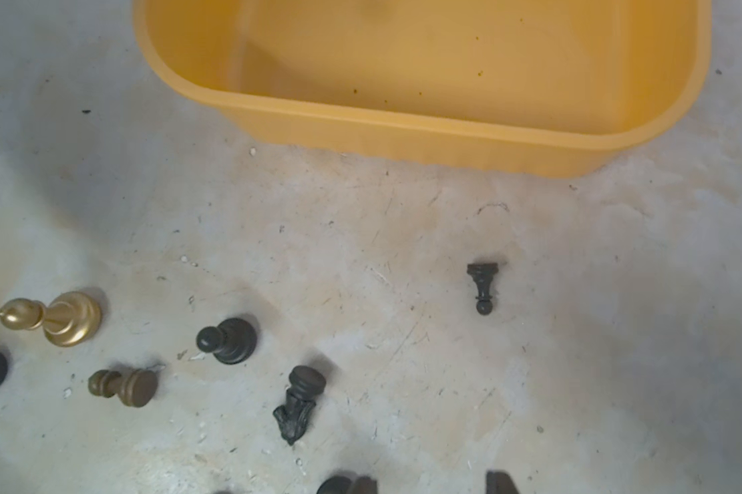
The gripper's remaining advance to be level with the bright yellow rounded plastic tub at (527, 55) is 20.2 centimetres.
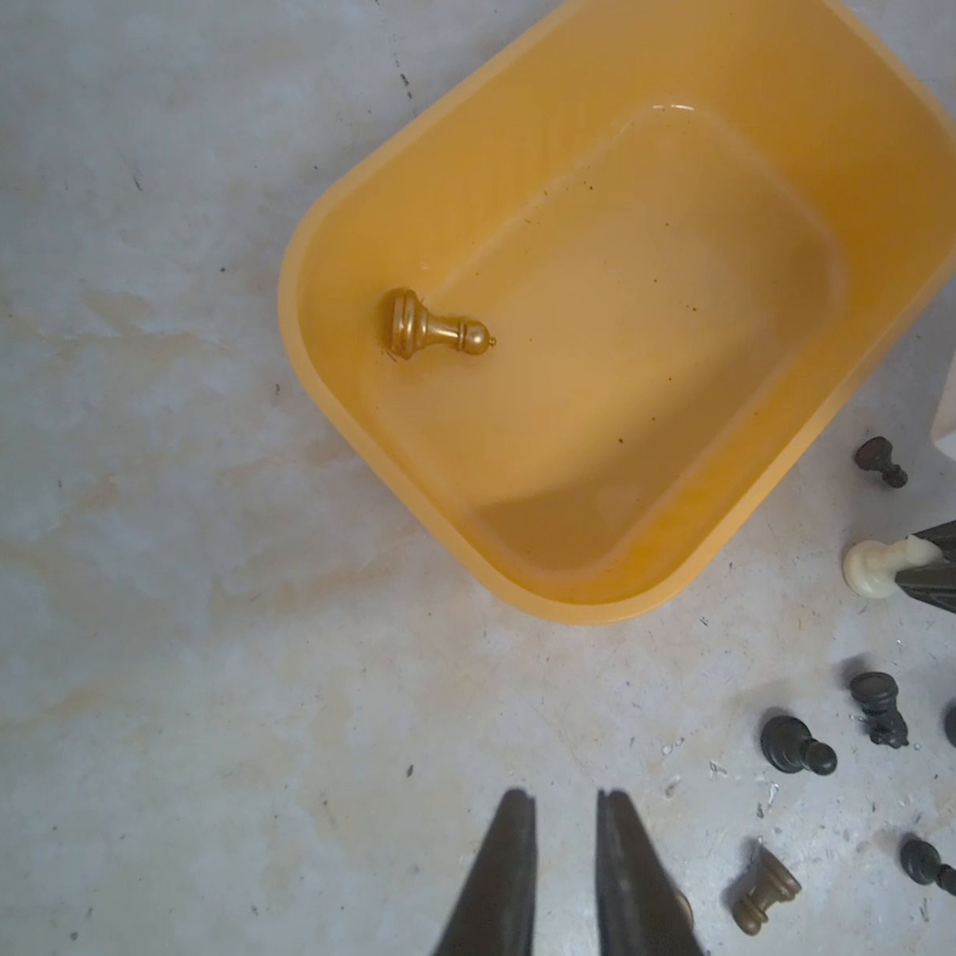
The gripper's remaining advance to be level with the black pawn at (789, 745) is 8.5 centimetres.
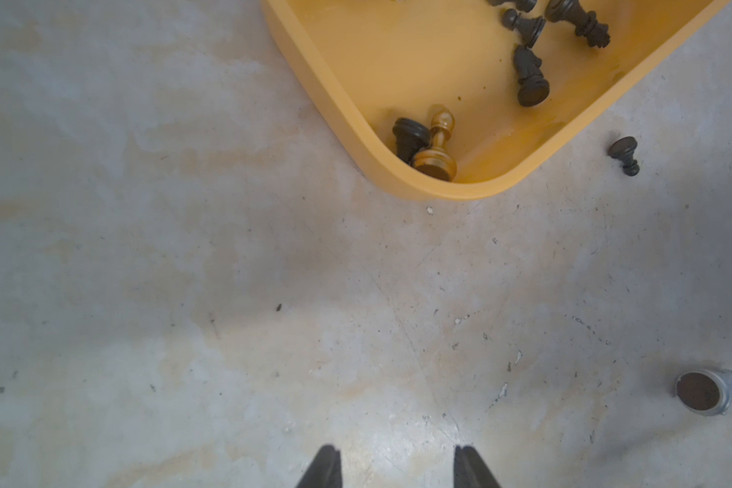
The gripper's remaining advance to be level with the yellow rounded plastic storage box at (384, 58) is 15.1 centimetres.
